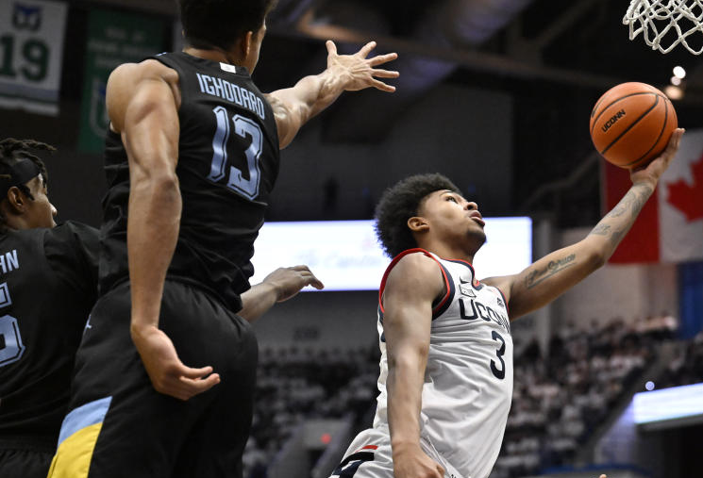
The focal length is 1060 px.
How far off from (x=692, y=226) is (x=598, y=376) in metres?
3.43

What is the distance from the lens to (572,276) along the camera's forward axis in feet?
12.4

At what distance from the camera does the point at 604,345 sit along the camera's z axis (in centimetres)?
2186

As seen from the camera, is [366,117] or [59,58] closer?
[59,58]

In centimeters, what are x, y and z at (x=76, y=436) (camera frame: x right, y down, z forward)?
(-61, 44, 234)

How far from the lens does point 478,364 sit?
3.35 metres

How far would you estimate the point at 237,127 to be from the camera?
104 inches

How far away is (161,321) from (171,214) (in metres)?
0.24

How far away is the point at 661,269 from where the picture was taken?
75.7 ft

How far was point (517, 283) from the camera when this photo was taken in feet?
12.6

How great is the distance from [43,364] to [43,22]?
42.1 ft

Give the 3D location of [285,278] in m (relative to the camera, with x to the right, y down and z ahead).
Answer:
(-0.21, 0.12, 3.31)

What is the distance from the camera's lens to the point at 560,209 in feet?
78.1

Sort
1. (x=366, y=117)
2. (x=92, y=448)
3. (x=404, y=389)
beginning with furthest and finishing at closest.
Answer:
(x=366, y=117) > (x=404, y=389) > (x=92, y=448)

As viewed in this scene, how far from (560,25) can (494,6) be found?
3.28m

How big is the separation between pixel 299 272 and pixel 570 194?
21.0 metres

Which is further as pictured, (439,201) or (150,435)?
(439,201)

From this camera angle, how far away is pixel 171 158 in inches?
96.6

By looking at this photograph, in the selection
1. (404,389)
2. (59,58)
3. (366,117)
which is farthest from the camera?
(366,117)

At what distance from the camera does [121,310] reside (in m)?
2.43

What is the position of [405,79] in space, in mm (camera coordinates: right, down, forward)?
(1110, -3290, 21919)

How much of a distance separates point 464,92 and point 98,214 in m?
8.88
